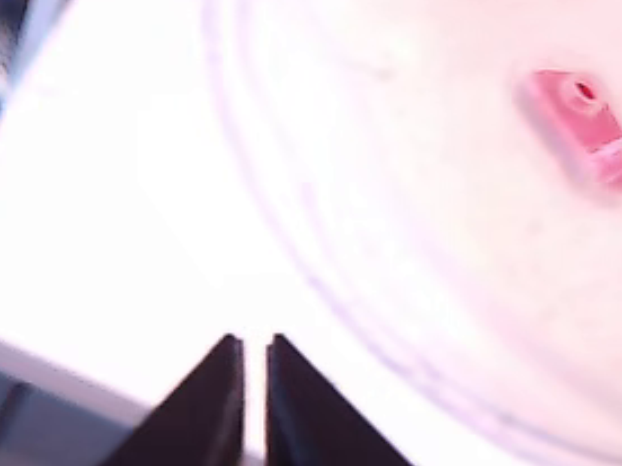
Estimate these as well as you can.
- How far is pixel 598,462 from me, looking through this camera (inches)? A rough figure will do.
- approx. 12 in
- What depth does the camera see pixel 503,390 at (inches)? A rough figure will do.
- approx. 12 in
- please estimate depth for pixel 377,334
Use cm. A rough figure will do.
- approx. 29 cm
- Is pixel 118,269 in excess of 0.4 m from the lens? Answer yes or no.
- no
